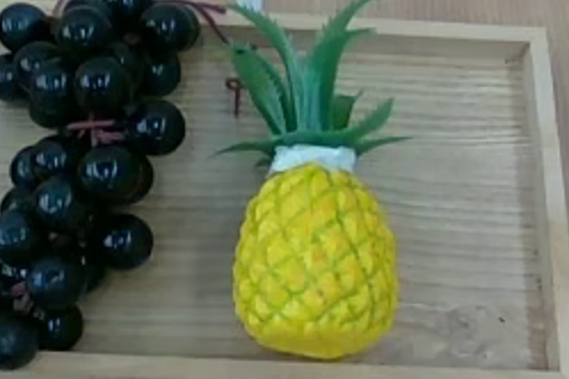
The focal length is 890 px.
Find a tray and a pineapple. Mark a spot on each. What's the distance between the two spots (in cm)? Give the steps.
Tray: at (474, 202), depth ≈ 36.6 cm
Pineapple: at (316, 288), depth ≈ 28.7 cm
Offset in the image plane ≈ 7.1 cm
Depth offset = 36.6 − 28.7 = 7.9 cm
Total distance = √(offset in the image plane² + depth offset²) = √(7.1² + 7.9²) = 10.6 cm
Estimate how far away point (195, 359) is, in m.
0.317
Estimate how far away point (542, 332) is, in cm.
34.3
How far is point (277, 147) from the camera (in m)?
0.323
